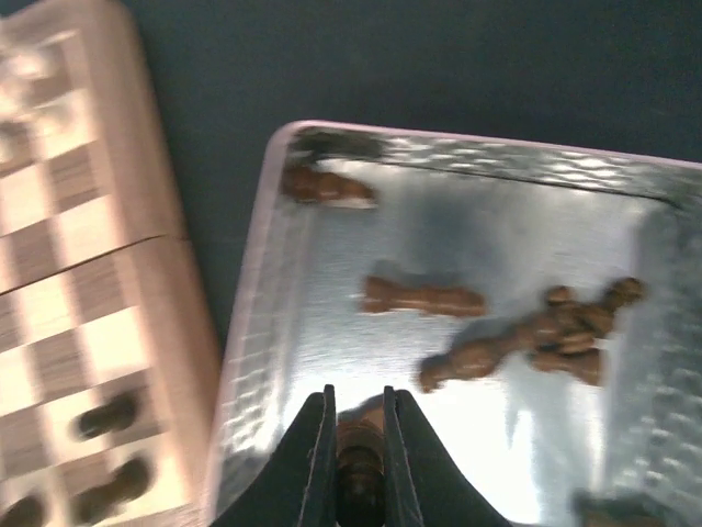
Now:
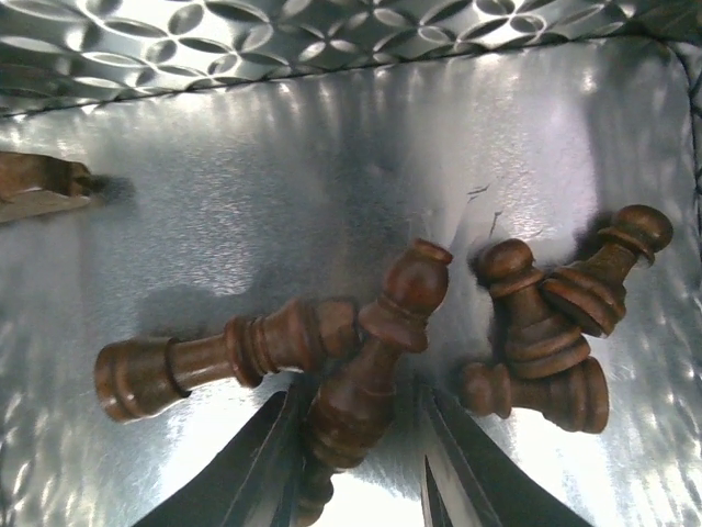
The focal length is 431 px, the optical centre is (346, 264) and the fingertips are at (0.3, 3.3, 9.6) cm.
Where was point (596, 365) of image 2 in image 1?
[597, 352]
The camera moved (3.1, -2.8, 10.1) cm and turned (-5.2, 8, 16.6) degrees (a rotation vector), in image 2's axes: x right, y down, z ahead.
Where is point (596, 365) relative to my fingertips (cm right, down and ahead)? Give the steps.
Match in image 1: (597, 352)
Lens distortion: small
Without the rotation = (597, 352) rotated by (5.2, -8, -16.6) degrees = (529, 247)
Parallax in y = 247 - 365 = -118 px
Pixels from centre = 247 - 264 = -17 px
Depth = (focal length * move down - pixels from centre * move ahead) / parallax = (431 * (-2.8) - (-17) * 10.1) / (-118) = (-1206.8 - (-171.7)) / (-118) = -1035.1 / (-118) = 8.8 cm
Right of the camera = (x - centre x) * depth / focal length = (596 - 346) * 8.8 / 431 = 5.1 cm
Down from the camera = (y - centre y) * depth / focal length = (365 - 264) * 8.8 / 431 = 2.1 cm
From the fingertips = (right, down, depth) - fingertips = (5.1, 2.1, 8.8) - (0.3, 3.3, 9.6) = (4.8, -1.2, -0.8) cm
Would closing now pinch that exact spot? maybe
